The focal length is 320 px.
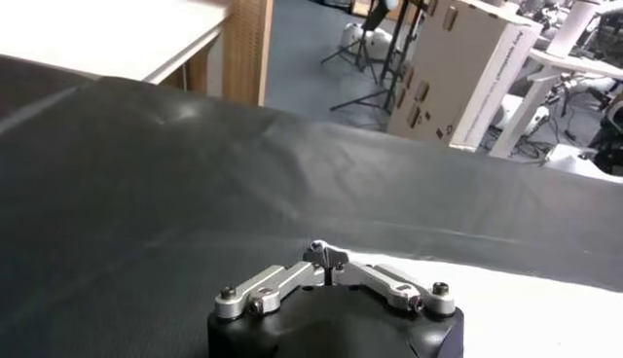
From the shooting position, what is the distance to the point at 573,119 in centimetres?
320.1

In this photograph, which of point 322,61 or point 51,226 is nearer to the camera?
point 51,226

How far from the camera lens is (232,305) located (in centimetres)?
15.0

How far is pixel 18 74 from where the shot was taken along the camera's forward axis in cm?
34.9

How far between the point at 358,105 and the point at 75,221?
7.939ft

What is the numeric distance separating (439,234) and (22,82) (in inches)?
17.70

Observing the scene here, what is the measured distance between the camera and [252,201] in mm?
264

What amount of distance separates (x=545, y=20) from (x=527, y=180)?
2.367m

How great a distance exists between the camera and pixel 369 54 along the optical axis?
11.367ft

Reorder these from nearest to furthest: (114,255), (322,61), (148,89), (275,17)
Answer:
1. (114,255)
2. (148,89)
3. (322,61)
4. (275,17)

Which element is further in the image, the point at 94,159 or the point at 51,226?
the point at 94,159

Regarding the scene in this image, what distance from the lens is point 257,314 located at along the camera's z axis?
0.150 meters

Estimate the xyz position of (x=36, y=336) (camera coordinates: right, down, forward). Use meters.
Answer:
(-0.139, 0.079, 0.160)

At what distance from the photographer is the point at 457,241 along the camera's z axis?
272mm

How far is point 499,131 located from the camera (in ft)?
8.483

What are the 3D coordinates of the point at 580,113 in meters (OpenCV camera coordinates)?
(2.866, -0.711, 3.377)

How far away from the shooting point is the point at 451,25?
1.269 m

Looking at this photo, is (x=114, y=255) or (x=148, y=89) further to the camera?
(x=148, y=89)

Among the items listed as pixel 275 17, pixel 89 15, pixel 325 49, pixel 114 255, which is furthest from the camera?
pixel 275 17

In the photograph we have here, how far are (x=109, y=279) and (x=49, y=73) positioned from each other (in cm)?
30.9

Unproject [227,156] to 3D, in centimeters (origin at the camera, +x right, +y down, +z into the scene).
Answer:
(-8.1, -2.3, 30.5)

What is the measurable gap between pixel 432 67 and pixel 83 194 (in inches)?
57.17

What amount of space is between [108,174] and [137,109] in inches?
4.37
